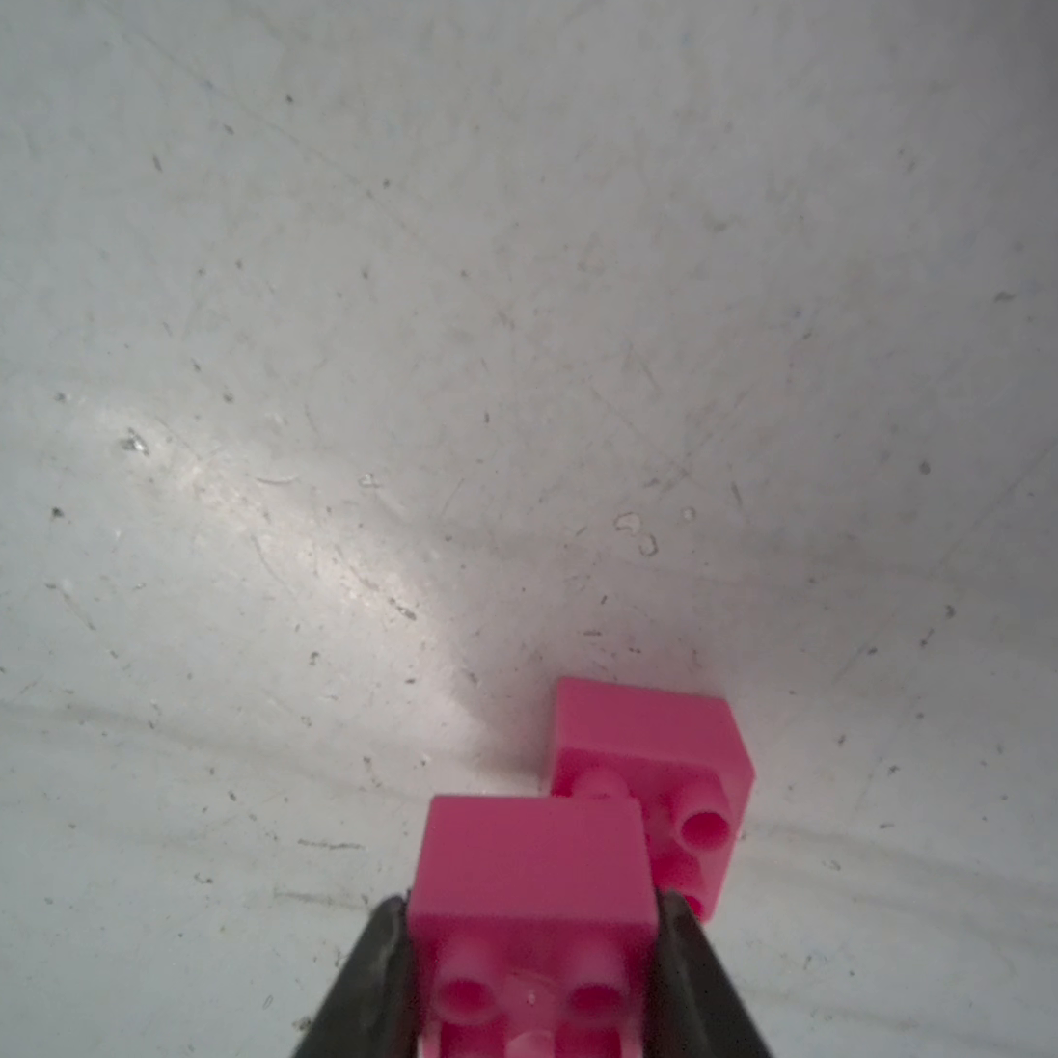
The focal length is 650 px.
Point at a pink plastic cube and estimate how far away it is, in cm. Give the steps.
Pixel: (534, 920)
Edge pixels: (415, 946), (652, 950)
Apparent size = sqrt((652 - 415)^2 + (950 - 946)^2) = 237 px
Actual size: about 3.0 cm
Distance = focal length * actual size / apparent size = 650 * 3.0 / 237 = 8.2 cm
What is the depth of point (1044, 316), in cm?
9.4
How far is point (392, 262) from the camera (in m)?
0.095
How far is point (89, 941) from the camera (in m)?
0.148
